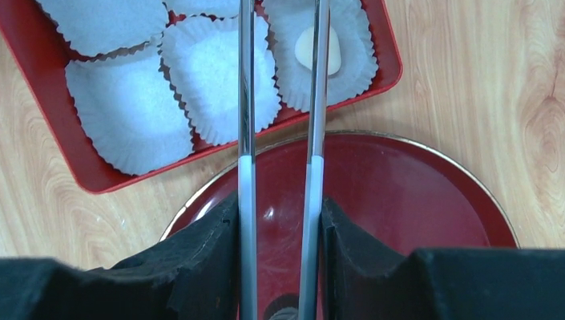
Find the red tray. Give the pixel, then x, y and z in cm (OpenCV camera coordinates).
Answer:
[74, 147], at (-12.2, -0.8, 20.5)

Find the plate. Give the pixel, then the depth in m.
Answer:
[408, 200], 0.272 m

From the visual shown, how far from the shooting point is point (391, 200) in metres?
0.271

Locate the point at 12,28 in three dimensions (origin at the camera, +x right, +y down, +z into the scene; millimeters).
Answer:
(-147, -72, 191)

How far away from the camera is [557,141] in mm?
273

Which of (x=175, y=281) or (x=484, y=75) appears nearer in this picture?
(x=175, y=281)

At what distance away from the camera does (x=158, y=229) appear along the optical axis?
268mm

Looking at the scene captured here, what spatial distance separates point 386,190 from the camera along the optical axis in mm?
269

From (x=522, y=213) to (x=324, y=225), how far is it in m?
0.258

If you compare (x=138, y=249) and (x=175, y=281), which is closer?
(x=175, y=281)

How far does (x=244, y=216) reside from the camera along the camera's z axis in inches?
4.95

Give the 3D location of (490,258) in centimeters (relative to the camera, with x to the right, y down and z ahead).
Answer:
(2.1, 1.0, 3.3)

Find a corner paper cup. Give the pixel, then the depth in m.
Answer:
(352,72), 0.237 m

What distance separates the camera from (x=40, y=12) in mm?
219

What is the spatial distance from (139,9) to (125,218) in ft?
0.494

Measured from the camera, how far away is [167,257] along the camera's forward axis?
0.082 metres

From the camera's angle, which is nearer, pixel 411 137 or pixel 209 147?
pixel 209 147

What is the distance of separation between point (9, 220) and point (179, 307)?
267 millimetres

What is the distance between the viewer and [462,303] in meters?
0.031

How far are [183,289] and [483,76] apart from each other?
0.275 m
